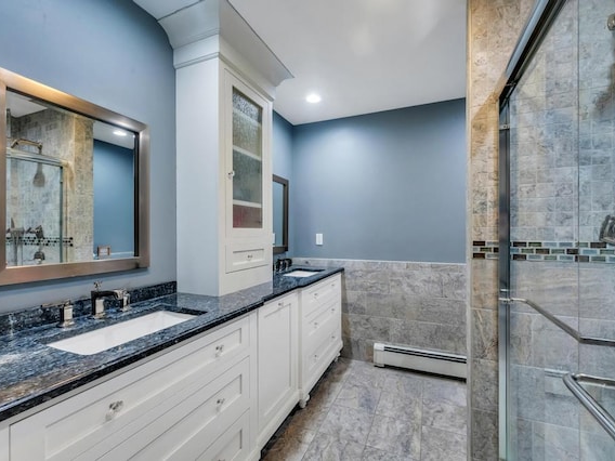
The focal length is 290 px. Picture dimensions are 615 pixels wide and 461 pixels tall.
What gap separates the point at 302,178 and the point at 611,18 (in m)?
2.50

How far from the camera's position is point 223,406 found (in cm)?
131

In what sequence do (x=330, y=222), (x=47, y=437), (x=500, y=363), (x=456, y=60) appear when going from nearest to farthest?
1. (x=47, y=437)
2. (x=500, y=363)
3. (x=456, y=60)
4. (x=330, y=222)

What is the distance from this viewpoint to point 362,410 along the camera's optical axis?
203 cm

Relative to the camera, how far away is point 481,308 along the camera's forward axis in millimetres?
1407

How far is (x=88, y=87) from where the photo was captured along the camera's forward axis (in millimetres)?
1378

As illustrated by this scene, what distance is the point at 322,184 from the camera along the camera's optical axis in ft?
10.3

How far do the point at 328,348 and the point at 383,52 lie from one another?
2.39 m

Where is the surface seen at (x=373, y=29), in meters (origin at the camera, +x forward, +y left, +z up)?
(1.73, -0.40, 1.23)

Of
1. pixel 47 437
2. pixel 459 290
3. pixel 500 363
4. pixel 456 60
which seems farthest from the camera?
pixel 459 290

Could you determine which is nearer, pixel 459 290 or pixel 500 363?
pixel 500 363

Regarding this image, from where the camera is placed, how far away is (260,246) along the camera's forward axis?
83.1 inches

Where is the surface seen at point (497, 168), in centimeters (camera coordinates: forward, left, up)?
(137, -94, 31)

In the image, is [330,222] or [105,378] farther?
[330,222]

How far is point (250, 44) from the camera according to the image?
5.98 feet

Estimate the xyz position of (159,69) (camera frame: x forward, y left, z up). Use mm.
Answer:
(1704, 858, 939)

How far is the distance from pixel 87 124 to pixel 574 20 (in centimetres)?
215

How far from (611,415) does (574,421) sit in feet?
0.84

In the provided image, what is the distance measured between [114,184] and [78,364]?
96 centimetres

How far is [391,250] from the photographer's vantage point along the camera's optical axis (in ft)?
9.22

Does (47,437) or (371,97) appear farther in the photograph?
(371,97)

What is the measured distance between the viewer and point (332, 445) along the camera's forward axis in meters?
1.71

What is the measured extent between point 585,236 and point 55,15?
8.13 ft
